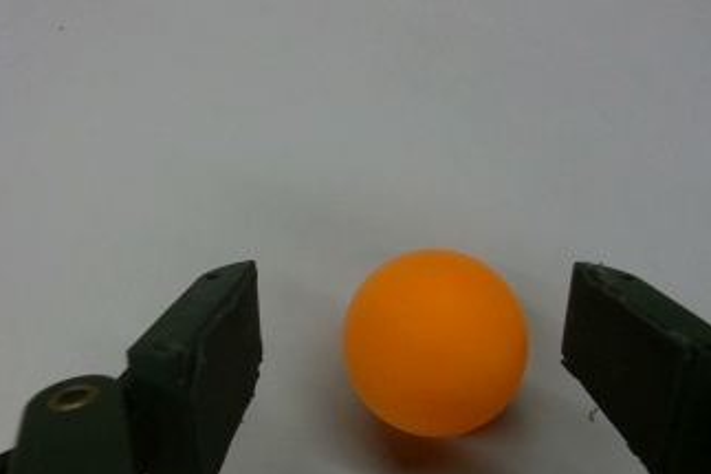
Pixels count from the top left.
Along the camera's viewing axis, the orange ball is 93 mm out.
From the image, the width of the orange ball is estimated at 39 mm.
